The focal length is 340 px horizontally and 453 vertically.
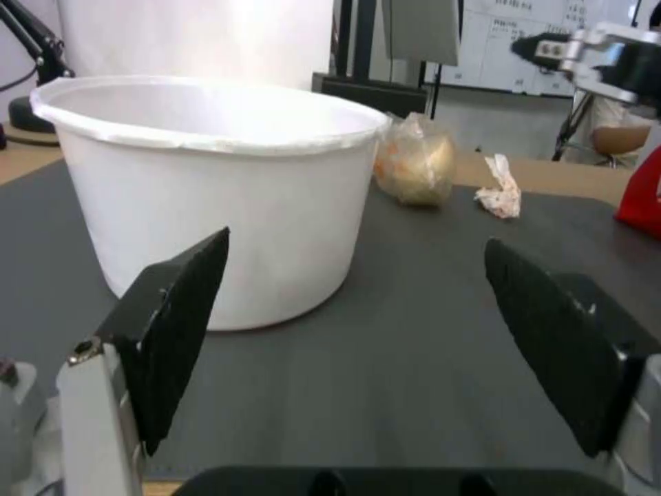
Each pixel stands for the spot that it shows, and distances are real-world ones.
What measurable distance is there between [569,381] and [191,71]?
0.79m

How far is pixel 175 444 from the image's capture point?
5.35 inches

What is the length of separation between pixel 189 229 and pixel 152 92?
0.588 ft

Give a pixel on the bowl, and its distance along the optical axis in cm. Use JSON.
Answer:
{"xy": [206, 192], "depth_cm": 14.0}

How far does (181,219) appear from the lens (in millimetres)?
146

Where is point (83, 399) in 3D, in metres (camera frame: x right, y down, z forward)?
(-0.048, 0.022, 0.064)

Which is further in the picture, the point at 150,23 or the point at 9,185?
the point at 150,23

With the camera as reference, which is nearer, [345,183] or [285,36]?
[345,183]

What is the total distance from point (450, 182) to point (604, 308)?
1.002 ft

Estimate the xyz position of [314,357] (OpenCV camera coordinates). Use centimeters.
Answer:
(-0.9, 4.5, 18.4)

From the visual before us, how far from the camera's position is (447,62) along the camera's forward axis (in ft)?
5.48

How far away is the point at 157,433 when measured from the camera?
0.08 metres

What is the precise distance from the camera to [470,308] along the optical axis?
0.788ft

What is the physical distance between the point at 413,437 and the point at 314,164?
10.4 cm

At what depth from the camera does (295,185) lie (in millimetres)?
152

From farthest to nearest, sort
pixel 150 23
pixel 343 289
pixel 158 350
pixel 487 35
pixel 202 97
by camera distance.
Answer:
pixel 487 35 > pixel 150 23 > pixel 202 97 > pixel 343 289 > pixel 158 350

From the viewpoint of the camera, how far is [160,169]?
13.5 centimetres

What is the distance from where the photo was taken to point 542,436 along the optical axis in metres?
0.16
